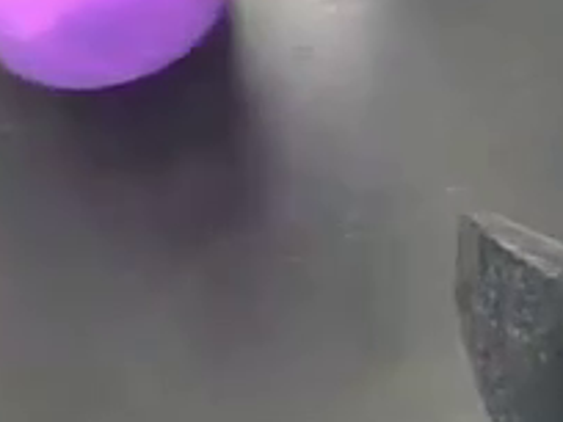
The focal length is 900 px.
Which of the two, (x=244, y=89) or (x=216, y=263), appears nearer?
(x=216, y=263)

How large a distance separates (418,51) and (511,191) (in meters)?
0.069

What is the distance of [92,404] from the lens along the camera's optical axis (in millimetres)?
287

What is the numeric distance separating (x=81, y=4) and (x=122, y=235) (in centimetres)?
8.4

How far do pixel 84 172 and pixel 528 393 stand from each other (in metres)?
0.256

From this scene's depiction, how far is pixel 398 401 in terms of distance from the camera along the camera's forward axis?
284 millimetres

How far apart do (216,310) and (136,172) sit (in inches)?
2.54

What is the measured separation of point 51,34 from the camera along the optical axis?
0.321m

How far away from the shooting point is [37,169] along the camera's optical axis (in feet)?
1.102

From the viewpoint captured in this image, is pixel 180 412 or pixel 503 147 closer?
pixel 180 412

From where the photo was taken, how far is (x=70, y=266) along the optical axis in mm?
313

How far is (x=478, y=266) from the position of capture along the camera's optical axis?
0.109m

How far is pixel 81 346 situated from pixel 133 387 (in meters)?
0.023

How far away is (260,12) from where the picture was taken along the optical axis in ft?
1.219

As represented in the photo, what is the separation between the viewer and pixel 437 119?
33.8cm

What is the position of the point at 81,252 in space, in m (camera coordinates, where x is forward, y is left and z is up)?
(0.316, 0.072, -0.015)

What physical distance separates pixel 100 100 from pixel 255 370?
0.421 ft

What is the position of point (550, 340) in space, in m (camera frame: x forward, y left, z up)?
(0.096, -0.026, -0.012)

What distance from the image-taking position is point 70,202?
32.6cm

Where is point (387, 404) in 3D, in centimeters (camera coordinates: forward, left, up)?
(28.5, -3.0, -5.7)
